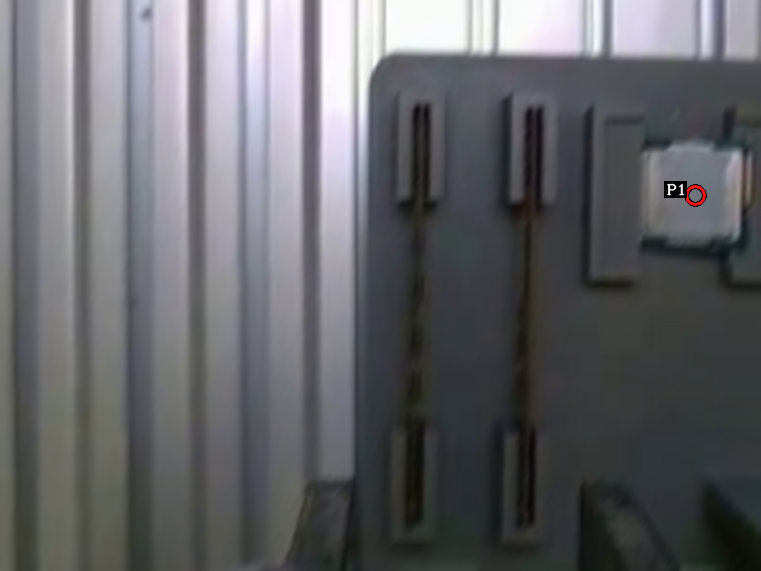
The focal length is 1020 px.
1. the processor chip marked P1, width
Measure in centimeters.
Roughly 3.3 centimetres
